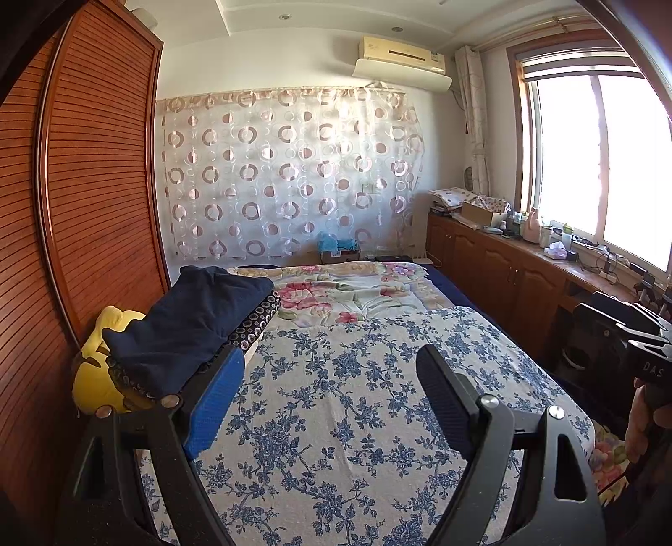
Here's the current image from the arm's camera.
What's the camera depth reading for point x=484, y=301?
Around 1.61m.
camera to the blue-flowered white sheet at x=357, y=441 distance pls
0.28m from the camera.
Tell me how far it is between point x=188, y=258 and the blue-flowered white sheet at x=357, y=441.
Estimated: 2.22m.
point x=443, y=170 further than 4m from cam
nope
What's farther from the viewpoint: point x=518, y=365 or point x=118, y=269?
Point x=118, y=269 is deeper.
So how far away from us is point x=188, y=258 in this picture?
That's 2.04m.
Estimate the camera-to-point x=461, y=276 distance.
Looks like 1.86m.
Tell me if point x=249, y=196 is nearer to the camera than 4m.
yep
